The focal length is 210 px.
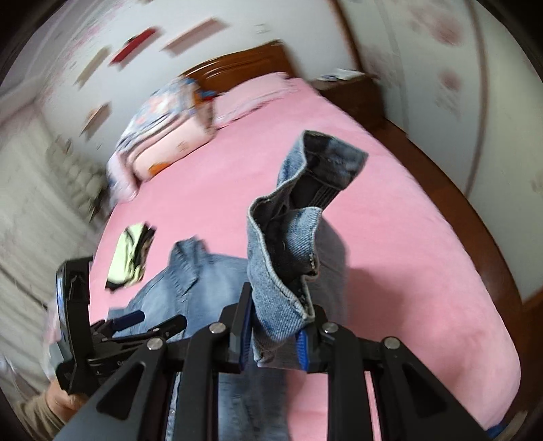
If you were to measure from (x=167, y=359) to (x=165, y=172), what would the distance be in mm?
1474

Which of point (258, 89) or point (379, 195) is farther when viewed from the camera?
point (258, 89)

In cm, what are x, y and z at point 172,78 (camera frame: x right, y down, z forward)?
(-90.9, -139.7, 131.6)

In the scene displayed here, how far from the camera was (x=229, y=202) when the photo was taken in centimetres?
71.8

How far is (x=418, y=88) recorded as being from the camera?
814 millimetres

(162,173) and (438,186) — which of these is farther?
(162,173)

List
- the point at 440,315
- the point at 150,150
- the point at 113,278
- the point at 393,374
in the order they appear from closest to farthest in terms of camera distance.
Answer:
the point at 393,374 → the point at 440,315 → the point at 113,278 → the point at 150,150

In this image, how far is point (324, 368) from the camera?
65 millimetres

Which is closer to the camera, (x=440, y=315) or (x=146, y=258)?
(x=440, y=315)

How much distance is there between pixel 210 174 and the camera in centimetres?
92.0

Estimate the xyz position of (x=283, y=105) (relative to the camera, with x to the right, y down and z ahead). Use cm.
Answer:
(6.7, -80.6, 112.2)

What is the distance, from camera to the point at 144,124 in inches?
42.22

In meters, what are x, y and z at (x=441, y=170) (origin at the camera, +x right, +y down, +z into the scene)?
(1.147, -0.434, 1.017)

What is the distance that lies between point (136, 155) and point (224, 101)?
30.79 inches

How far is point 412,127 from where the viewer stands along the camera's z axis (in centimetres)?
113.6

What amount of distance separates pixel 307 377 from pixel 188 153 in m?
1.408

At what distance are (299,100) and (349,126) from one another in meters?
0.549

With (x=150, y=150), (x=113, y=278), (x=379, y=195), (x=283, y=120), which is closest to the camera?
(x=379, y=195)

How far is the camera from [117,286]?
70.6 centimetres

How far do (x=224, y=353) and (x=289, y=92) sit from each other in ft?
5.070

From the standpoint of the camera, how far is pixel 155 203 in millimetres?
1030

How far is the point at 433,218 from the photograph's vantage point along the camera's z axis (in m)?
0.374

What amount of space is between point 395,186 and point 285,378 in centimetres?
51.5
